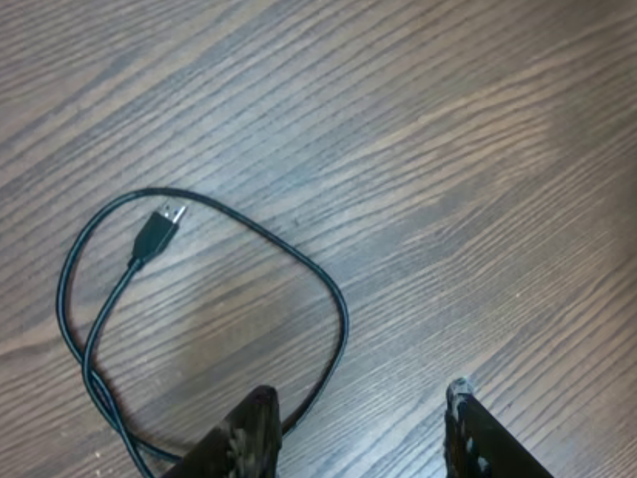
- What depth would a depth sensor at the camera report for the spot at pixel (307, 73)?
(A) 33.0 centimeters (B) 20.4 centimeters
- A
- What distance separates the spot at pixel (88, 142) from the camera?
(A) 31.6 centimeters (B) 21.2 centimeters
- A
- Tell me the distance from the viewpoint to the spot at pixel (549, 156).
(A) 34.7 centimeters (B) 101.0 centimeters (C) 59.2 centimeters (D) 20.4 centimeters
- A
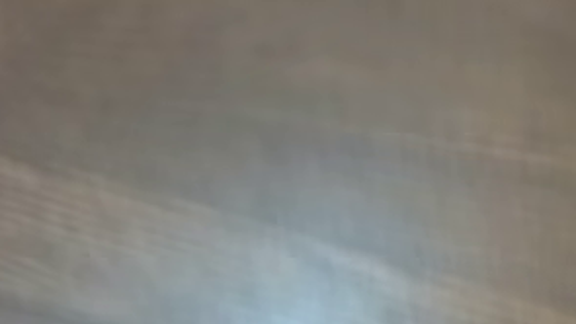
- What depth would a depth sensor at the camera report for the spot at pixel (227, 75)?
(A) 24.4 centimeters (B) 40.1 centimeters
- B
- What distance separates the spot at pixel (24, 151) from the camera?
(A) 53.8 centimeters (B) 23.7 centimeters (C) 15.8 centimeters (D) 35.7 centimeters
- D
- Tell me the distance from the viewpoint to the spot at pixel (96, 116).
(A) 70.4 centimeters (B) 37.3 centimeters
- B
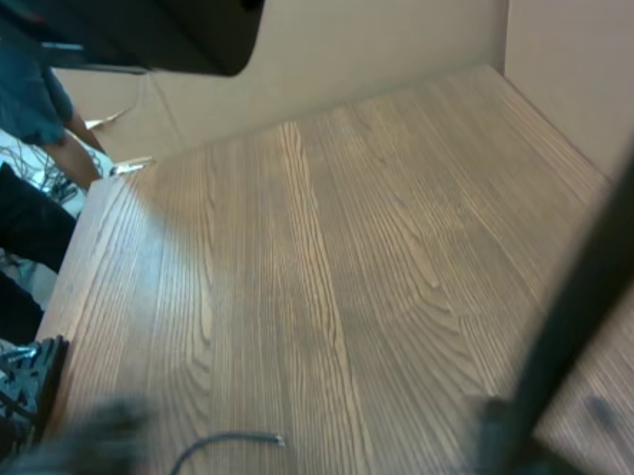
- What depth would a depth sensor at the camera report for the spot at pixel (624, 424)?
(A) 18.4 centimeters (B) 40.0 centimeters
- B
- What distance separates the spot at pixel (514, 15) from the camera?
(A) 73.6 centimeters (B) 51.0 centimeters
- A
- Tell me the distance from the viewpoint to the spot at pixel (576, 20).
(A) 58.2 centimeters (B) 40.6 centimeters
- A
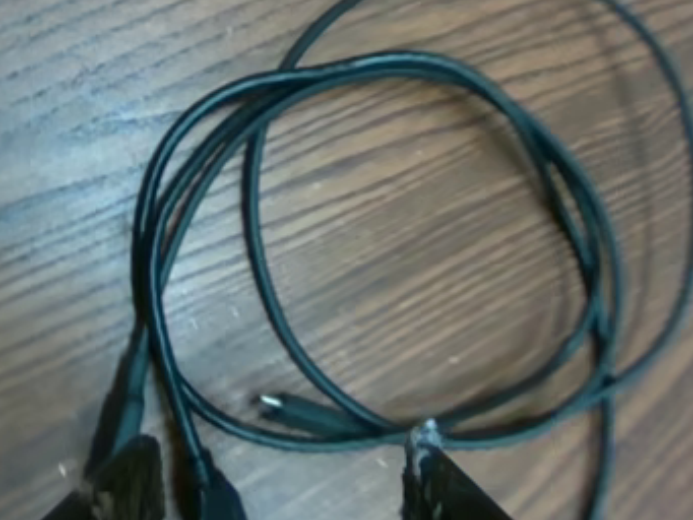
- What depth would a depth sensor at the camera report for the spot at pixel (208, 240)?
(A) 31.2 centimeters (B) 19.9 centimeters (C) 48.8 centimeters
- B
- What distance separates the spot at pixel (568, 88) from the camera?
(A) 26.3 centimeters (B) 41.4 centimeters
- A
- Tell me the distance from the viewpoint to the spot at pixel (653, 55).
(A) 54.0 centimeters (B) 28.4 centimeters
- B
